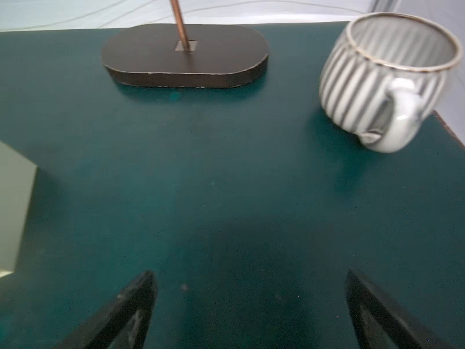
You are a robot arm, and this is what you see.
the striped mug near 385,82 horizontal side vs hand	Right
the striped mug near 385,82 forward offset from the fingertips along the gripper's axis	0.106 m
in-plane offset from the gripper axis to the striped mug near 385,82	0.111 m right / 0.078 m up
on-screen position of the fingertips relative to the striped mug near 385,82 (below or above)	Below
